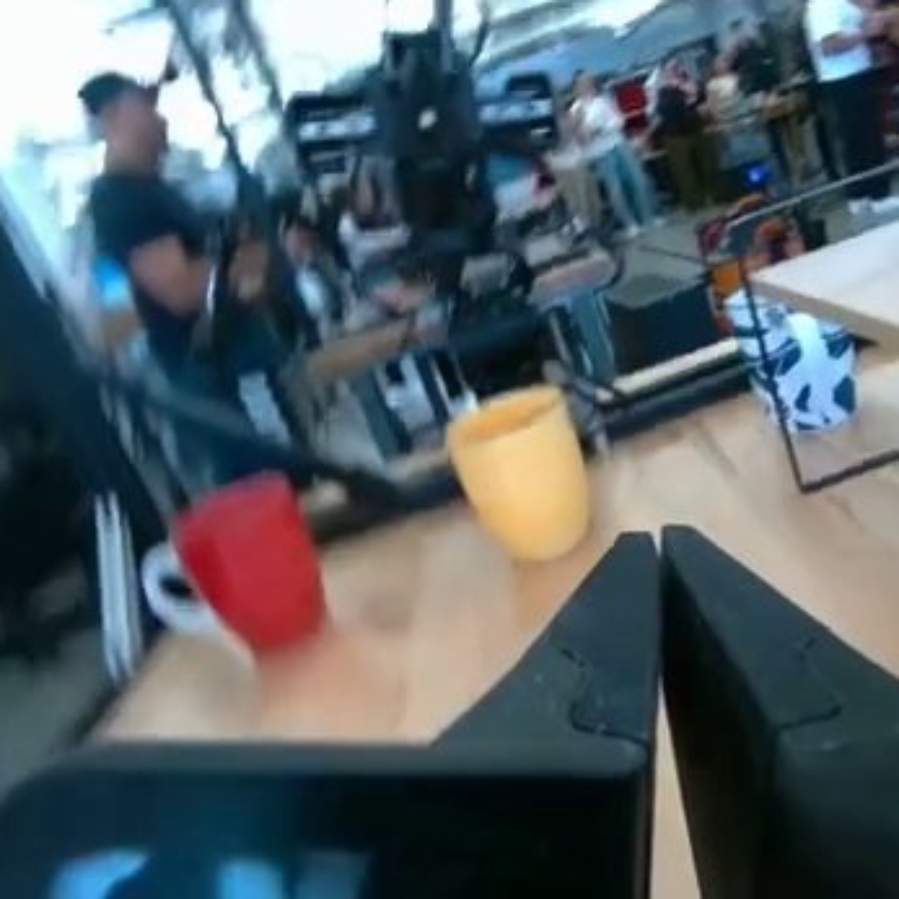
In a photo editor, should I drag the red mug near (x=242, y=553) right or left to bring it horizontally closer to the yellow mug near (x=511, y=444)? right
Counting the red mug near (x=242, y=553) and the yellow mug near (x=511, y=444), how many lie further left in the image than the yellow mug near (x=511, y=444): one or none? one
